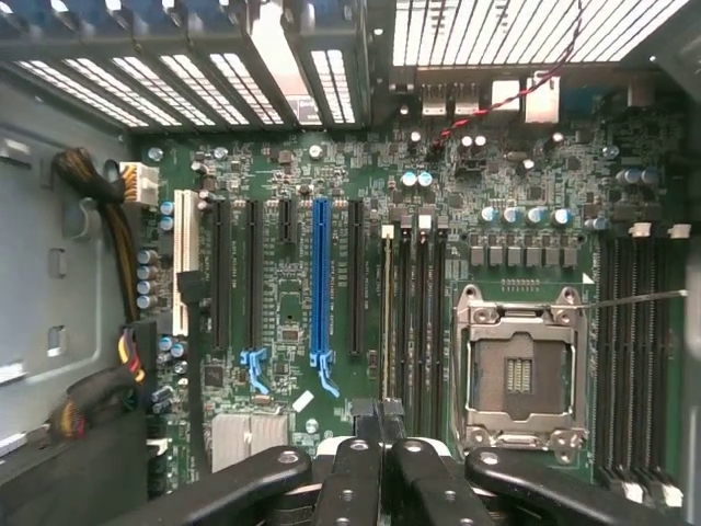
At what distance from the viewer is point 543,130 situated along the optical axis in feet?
0.769

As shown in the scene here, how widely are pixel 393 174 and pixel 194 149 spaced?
123 millimetres

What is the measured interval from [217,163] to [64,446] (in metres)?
0.168

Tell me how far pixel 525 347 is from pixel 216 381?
0.608 ft

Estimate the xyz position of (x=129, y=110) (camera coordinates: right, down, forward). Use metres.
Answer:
(-0.117, -0.085, 0.228)

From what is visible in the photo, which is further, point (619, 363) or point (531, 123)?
point (619, 363)

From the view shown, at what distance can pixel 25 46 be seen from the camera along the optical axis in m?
0.161

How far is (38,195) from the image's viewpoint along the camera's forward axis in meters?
0.199

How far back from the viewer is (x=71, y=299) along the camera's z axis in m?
0.222

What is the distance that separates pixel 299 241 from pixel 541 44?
0.160 metres

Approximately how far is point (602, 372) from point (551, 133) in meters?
0.140

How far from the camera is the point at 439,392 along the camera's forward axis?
0.247 m

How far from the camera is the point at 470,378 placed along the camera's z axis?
0.818ft

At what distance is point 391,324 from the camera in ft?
0.831

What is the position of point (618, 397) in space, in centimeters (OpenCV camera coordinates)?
(15.3, 7.3, 24.3)

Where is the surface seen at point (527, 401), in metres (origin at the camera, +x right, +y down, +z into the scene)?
(0.103, 0.077, 0.247)

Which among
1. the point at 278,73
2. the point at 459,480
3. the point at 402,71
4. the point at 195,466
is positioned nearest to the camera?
the point at 459,480

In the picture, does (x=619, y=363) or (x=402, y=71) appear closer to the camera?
(x=402, y=71)

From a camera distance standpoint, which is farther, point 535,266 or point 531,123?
point 535,266

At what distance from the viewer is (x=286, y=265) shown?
26.1 centimetres

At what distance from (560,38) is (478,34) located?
3.8 cm

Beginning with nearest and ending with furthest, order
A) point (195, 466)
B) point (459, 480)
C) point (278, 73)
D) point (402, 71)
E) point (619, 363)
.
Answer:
1. point (459, 480)
2. point (278, 73)
3. point (402, 71)
4. point (619, 363)
5. point (195, 466)

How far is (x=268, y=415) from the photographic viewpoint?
10.26 inches
